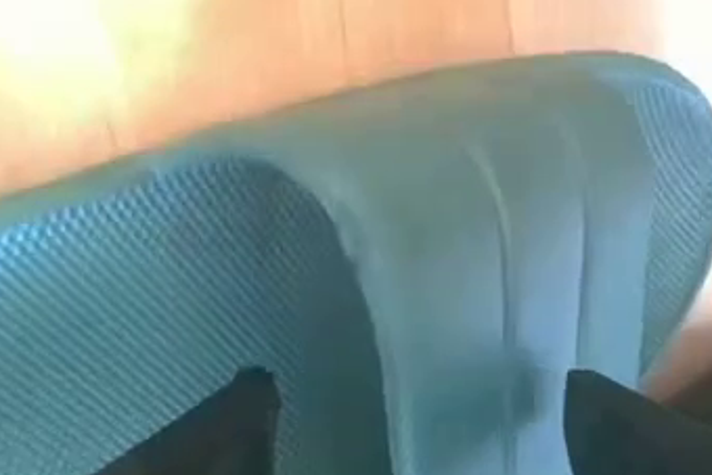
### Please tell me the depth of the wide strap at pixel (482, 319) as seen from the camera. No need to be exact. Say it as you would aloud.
Eleven centimetres

